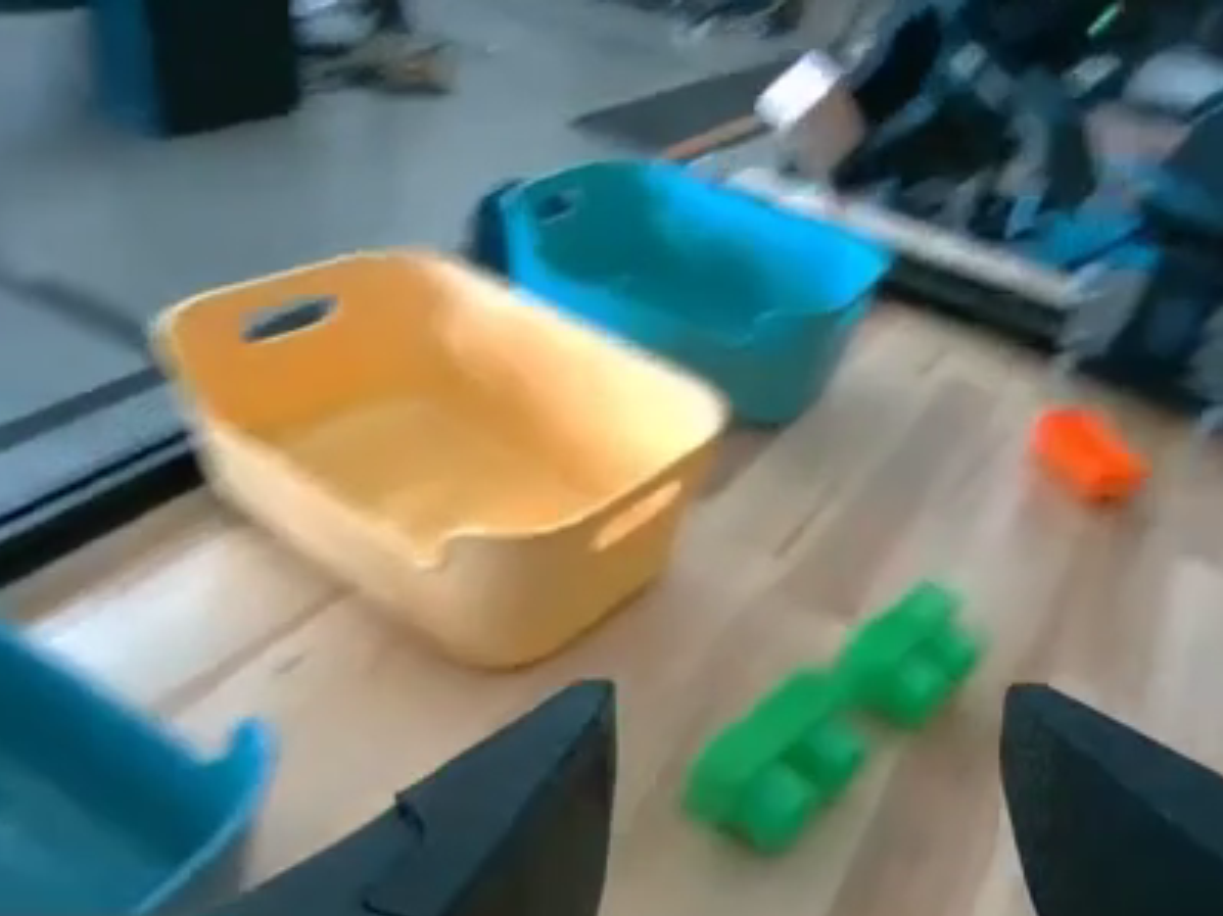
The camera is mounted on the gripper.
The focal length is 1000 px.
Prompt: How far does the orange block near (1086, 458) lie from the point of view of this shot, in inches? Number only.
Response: 22.7

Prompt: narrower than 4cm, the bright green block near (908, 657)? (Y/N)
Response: N

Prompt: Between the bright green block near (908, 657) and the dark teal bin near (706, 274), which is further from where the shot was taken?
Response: dark teal bin

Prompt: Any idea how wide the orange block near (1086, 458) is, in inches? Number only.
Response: 2.7

